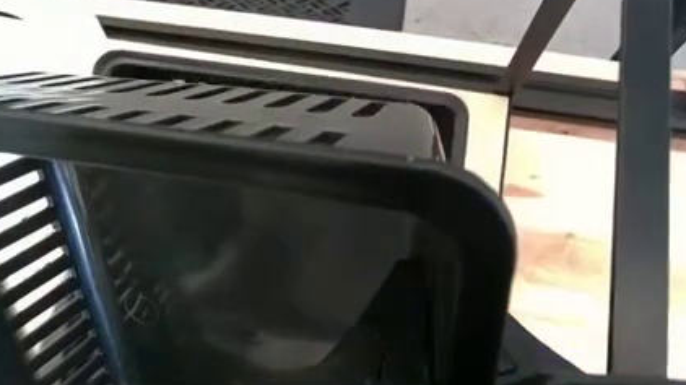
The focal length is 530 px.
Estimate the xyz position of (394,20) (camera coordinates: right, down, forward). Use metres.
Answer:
(0.063, -0.210, 0.641)

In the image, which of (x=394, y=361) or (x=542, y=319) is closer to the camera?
(x=394, y=361)

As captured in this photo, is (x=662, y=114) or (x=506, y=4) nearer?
(x=662, y=114)

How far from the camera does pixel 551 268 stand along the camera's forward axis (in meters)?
0.280

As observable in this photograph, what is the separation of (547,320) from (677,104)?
0.146 meters

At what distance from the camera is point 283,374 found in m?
0.200

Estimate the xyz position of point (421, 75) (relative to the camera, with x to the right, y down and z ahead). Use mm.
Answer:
(44, -65, 294)

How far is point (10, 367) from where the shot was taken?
174 mm

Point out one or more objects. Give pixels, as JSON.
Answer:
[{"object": "small rectangular basket", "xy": [161, 228]}]

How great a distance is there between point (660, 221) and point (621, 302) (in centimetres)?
1.9

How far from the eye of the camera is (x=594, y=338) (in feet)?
0.880

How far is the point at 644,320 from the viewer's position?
0.330 feet

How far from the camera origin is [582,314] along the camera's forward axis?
27.2 centimetres

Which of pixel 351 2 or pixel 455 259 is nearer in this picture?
pixel 455 259

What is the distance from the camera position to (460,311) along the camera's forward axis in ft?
0.228

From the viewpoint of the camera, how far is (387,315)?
0.252ft

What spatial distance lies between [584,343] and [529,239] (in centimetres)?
6.0
